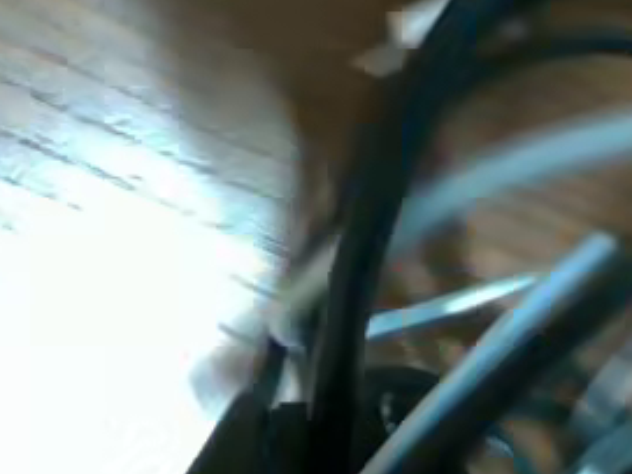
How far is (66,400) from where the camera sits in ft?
0.477

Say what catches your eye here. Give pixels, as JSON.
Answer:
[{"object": "black cable", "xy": [384, 194]}]

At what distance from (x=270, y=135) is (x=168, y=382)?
52 millimetres

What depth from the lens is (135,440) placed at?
0.150 meters

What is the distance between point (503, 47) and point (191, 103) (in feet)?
0.172

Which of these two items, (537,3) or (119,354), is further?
(119,354)

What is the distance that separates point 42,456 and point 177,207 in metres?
0.058

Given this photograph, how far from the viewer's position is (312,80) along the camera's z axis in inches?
4.90

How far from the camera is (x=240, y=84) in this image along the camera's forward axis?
12.4 centimetres

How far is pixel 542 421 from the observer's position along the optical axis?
15.1 cm

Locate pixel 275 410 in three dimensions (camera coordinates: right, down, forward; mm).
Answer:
(-5, 21, 96)

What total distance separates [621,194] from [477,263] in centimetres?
2.9

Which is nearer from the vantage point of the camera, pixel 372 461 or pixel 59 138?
pixel 372 461

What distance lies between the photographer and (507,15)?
0.120 m

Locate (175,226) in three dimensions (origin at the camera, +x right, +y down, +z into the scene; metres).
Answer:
(-0.025, -0.002, 0.133)

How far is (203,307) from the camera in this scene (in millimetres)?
140

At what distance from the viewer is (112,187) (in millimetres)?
130
